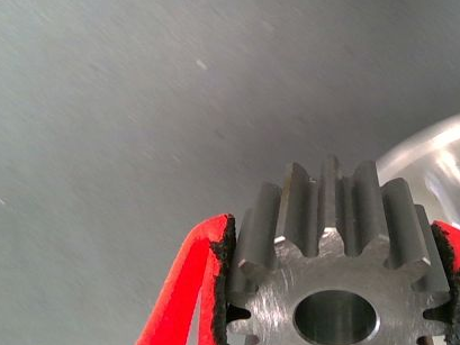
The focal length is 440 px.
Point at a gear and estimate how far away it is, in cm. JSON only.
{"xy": [337, 270], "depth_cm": 7.4}
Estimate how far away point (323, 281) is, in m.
0.075
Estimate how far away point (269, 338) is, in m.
0.082
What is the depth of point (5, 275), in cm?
16.7
